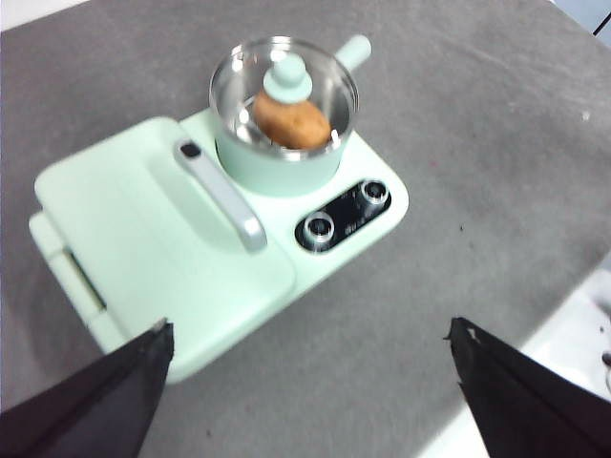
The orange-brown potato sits 46 cm from the camera.
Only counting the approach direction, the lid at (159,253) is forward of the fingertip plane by 28 cm.
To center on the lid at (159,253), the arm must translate left.
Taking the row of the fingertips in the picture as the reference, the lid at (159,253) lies above it.
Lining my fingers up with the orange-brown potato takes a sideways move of 2 cm left.
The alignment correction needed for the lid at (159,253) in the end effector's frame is 15 cm left and 10 cm down.
